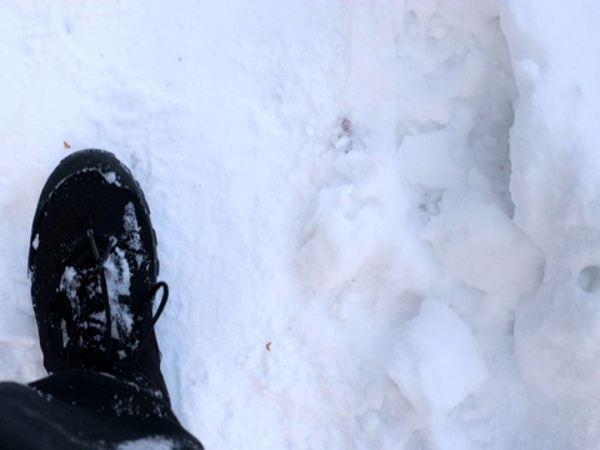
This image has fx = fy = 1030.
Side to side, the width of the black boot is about 11 centimetres.
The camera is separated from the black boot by 92 centimetres.
